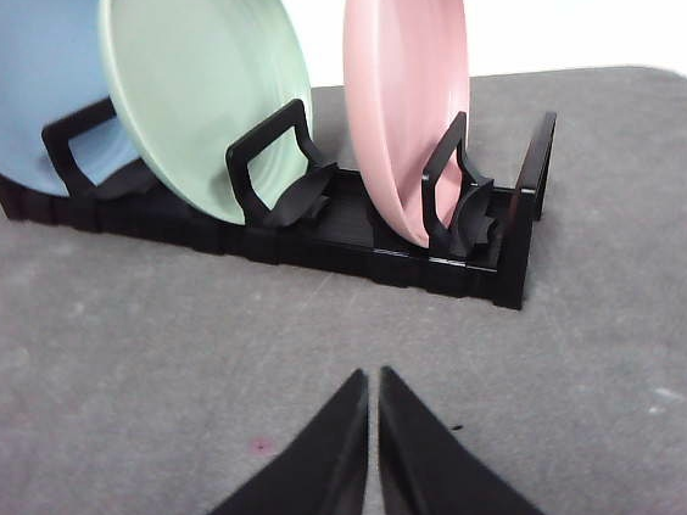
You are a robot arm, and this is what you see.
point column 462, row 488 vs point column 169, row 105 closest: point column 462, row 488
lens-to-green plate at column 204, row 82 distance: 38.3 centimeters
dist point column 462, row 488 to the green plate at column 204, row 82: 36.0 centimeters
